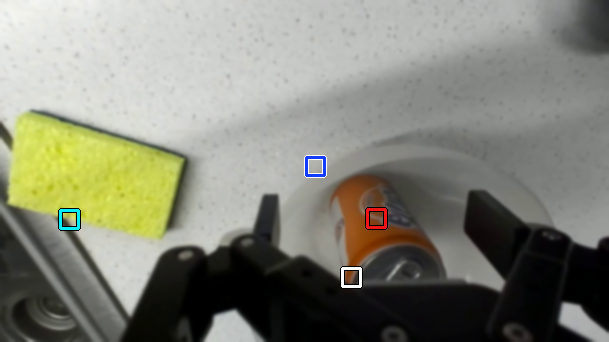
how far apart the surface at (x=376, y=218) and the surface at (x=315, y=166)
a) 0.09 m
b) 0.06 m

a

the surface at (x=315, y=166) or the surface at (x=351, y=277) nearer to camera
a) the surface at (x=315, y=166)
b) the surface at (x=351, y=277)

b

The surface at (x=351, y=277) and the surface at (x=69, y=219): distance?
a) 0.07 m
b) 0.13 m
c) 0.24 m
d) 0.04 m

c

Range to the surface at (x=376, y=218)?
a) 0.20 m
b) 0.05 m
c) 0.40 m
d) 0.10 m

a

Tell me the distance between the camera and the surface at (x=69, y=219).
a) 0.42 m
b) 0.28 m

b

